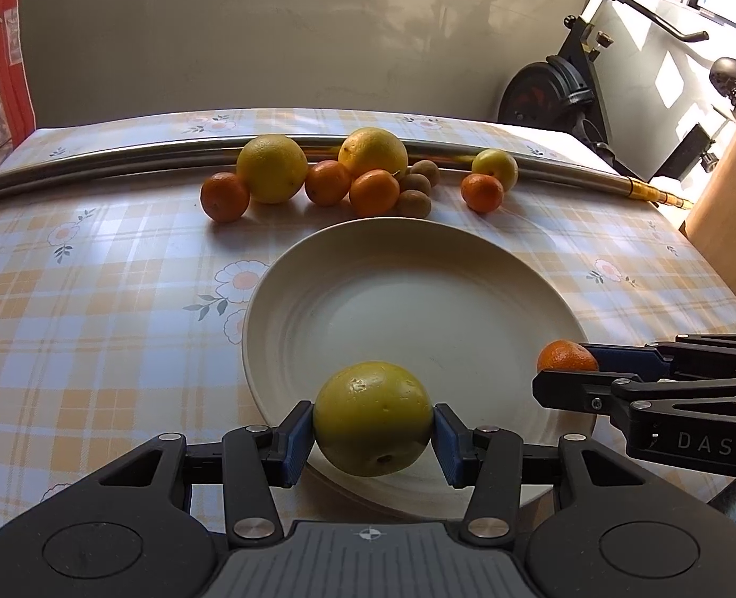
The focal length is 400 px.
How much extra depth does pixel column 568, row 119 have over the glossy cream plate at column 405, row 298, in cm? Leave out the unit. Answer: 78.9
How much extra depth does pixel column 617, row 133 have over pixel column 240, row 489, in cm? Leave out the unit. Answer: 103.7
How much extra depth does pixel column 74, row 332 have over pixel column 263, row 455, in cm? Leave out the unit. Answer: 10.1
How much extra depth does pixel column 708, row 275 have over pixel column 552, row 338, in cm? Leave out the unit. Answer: 13.4
